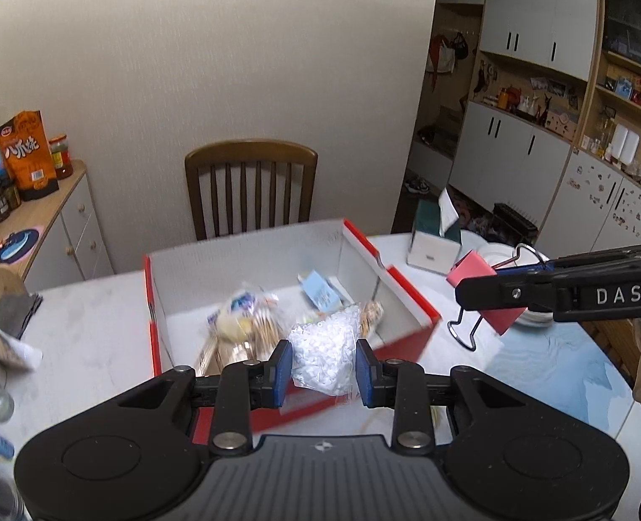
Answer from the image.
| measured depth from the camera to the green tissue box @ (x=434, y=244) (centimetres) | 52.0 |
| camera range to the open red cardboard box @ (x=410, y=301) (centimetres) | 34.4 |
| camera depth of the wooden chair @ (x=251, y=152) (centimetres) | 100.6 |
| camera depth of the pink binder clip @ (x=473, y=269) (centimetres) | 16.8 |
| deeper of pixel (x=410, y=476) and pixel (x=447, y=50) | pixel (x=447, y=50) |
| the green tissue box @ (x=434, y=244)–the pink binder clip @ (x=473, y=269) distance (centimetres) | 36.9 |
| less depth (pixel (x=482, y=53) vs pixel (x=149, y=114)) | pixel (x=149, y=114) |
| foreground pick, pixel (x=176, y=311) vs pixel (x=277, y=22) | pixel (x=176, y=311) |
